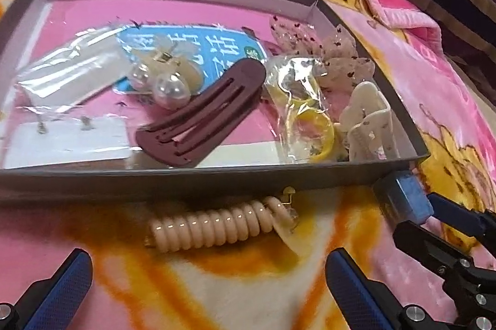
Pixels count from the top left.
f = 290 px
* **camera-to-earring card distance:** 13.3 cm
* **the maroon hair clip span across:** 3.2 cm
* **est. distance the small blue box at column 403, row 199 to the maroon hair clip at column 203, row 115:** 14.6 cm
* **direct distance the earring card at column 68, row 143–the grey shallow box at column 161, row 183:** 5.6 cm
